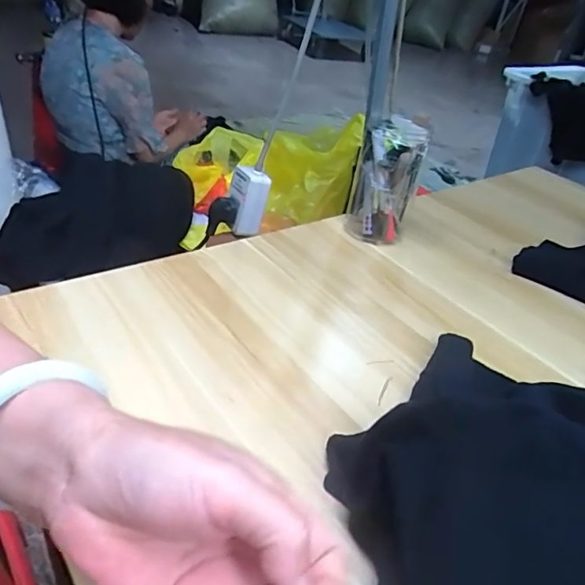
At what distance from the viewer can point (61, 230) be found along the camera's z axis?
32.92 inches

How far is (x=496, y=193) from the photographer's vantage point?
884 millimetres

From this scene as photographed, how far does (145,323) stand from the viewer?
0.502 meters

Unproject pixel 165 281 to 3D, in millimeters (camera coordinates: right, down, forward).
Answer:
(-138, -12, 552)

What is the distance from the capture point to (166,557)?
7.48 inches

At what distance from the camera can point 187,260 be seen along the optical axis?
58.8 centimetres

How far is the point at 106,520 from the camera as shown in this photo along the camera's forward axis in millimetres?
179

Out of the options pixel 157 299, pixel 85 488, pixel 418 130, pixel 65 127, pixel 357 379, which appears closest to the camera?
pixel 85 488

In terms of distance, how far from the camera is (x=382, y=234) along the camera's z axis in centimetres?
68.9

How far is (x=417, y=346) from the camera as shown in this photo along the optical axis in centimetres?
51.1

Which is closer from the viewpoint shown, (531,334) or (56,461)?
(56,461)

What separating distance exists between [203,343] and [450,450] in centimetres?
26.9

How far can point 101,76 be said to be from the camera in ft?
4.684

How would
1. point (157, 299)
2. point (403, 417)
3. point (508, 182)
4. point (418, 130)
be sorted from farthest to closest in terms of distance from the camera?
point (508, 182) → point (418, 130) → point (157, 299) → point (403, 417)

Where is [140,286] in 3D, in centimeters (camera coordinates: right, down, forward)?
(-16.2, -0.6, 54.0)

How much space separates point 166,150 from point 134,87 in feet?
0.617

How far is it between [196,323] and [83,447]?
1.020ft

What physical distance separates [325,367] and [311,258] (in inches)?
7.71

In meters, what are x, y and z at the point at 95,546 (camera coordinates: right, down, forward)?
(-0.070, 0.090, 0.179)

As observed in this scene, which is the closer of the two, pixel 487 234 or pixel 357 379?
pixel 357 379

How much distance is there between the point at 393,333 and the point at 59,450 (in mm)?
388

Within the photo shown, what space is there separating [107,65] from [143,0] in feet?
0.807

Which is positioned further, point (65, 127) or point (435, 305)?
point (65, 127)
